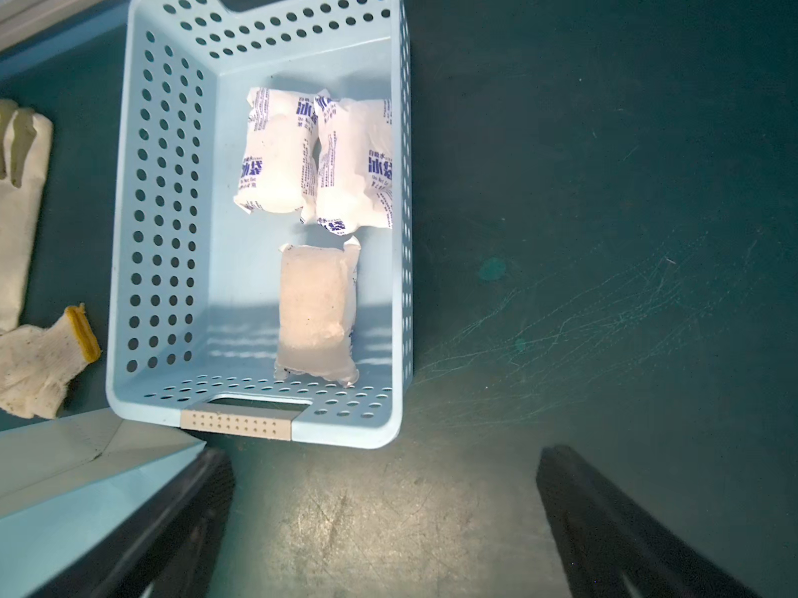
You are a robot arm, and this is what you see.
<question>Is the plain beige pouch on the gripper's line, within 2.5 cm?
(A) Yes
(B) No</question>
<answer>(B) No</answer>
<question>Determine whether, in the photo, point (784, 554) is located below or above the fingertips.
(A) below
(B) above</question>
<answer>(A) below</answer>
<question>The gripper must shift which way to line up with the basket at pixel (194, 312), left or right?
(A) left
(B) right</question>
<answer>(A) left</answer>
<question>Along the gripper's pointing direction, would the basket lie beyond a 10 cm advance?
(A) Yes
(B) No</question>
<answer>(A) Yes</answer>
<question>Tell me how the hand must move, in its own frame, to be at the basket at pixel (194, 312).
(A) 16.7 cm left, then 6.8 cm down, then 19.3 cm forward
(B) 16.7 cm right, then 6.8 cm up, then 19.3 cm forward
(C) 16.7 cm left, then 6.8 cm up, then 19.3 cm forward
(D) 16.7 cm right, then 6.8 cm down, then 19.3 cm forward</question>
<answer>(A) 16.7 cm left, then 6.8 cm down, then 19.3 cm forward</answer>
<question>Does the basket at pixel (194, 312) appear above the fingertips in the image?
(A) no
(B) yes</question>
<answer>(B) yes</answer>
